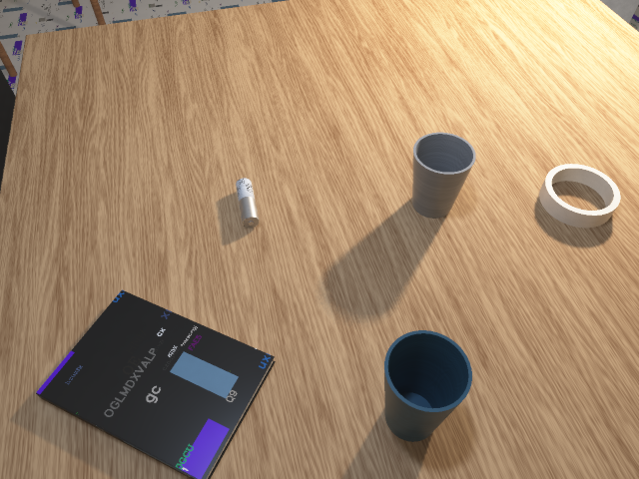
quick check: point (481, 165) or the book @ (160, 383) closer to cam? The book @ (160, 383).
Tell me which of point (57, 357) and point (563, 171) is more distant from the lens. Point (563, 171).
Tell me: point (471, 77) or the cup @ (423, 383), which is nearer the camera? The cup @ (423, 383).
Between the cup @ (423, 383) and the book @ (160, 383), how far is it? Roughly is fine. 258 millimetres.
dist point (481, 165) to point (216, 406)? Roughly is fine. 478 millimetres.
how far behind point (216, 406), depth-wise, is point (70, 15)? Roughly is fine. 1769 millimetres.
